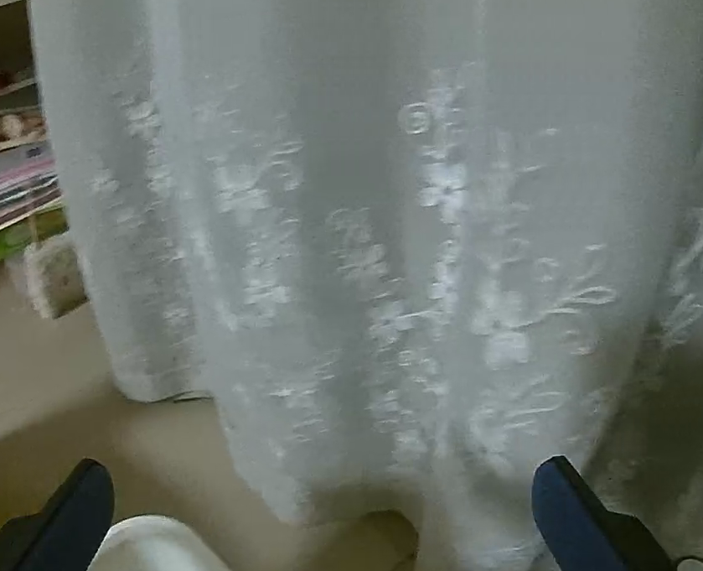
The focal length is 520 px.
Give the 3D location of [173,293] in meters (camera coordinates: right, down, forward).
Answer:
(-0.219, 0.008, 0.609)

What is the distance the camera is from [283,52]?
0.900 ft

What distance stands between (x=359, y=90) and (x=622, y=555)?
27.6 cm

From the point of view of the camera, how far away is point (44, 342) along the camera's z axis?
33.86 inches

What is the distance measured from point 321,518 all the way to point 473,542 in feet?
0.955

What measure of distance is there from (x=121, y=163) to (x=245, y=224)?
10.58 inches

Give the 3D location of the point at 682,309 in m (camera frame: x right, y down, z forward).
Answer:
(0.174, 0.010, 0.231)

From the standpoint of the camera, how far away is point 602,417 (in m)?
0.192

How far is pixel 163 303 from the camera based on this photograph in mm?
613

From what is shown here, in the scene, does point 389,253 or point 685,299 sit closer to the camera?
point 685,299

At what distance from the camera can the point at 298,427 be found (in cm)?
42.8

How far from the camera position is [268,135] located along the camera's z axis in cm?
29.3

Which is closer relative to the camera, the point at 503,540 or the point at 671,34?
the point at 671,34

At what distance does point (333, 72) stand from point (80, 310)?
86.1cm

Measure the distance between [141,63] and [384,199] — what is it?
1.015ft

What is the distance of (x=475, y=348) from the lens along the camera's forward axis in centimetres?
22.2

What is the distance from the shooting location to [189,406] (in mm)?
718

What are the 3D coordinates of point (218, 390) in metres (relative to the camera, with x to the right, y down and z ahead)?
(-0.139, 0.108, 0.518)

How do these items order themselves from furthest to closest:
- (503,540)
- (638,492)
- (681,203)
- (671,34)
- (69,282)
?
1. (69,282)
2. (638,492)
3. (503,540)
4. (681,203)
5. (671,34)

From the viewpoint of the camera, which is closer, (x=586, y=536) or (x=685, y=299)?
(x=586, y=536)

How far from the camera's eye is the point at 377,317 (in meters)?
0.387

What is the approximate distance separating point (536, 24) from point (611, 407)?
0.149 meters

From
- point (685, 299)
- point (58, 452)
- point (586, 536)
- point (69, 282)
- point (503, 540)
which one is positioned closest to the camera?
point (586, 536)
